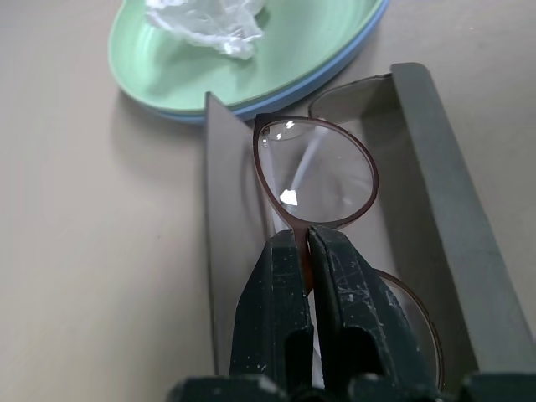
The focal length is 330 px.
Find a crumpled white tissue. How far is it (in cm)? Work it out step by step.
Pixel: (210, 20)
Endpoints: (164, 30), (261, 30)
Apparent size = 261 - 164 = 97 px
Actual size: about 6.4 cm
Distance = focal length * actual size / apparent size = 330 * 6.4 / 97 = 21.8 cm
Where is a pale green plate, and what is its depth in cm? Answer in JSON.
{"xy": [276, 59], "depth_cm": 20.6}
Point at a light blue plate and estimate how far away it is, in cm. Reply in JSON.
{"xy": [356, 43], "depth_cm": 17.3}
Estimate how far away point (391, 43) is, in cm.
18.6
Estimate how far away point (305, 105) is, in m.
0.188
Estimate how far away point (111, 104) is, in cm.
26.2
